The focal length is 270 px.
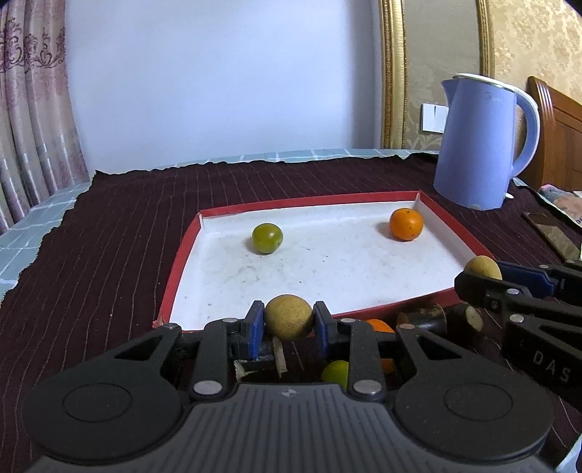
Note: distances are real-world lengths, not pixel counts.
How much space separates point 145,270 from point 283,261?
167mm

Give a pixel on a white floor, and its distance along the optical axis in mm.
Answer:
[451, 233], 300 mm

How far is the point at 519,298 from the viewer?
3.80 inches

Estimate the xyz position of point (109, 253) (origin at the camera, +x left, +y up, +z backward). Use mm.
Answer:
(255, -16, -326)

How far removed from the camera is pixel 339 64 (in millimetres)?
739

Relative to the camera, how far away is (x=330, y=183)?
19.01 inches

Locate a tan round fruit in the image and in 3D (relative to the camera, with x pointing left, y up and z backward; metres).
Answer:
(288, 317), at (0.000, -0.038, -0.133)

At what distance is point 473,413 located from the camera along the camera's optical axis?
43 mm

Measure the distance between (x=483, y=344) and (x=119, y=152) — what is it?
121.6 centimetres

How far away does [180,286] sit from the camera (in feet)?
0.80

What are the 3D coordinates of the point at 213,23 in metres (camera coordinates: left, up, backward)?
(0.251, 0.724, -0.662)

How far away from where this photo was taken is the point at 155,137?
884 mm

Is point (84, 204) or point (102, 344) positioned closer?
point (102, 344)

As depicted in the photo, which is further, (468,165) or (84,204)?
(84,204)

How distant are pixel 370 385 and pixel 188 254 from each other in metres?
0.26

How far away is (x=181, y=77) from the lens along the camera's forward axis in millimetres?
765

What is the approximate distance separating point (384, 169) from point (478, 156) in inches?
8.74

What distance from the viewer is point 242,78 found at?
2.547ft

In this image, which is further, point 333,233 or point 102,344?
point 333,233
